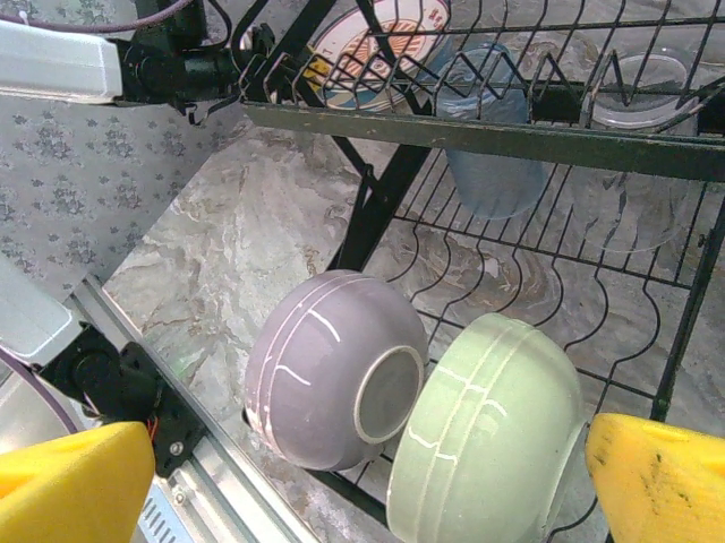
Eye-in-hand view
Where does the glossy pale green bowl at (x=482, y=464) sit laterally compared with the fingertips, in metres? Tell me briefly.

Close to 0.055 metres to the right.

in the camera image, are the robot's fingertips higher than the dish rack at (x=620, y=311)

No.

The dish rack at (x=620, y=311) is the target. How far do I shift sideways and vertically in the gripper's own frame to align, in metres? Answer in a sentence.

Go 0.212 metres to the right and 0.113 metres down.

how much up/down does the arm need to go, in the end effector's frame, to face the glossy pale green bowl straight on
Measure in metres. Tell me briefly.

Just 0.101 metres down.

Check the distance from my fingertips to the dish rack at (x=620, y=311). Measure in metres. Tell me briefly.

Looks like 0.342 metres.

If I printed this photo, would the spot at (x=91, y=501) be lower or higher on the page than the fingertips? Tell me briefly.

In the photo, the spot at (x=91, y=501) appears lower than the fingertips.

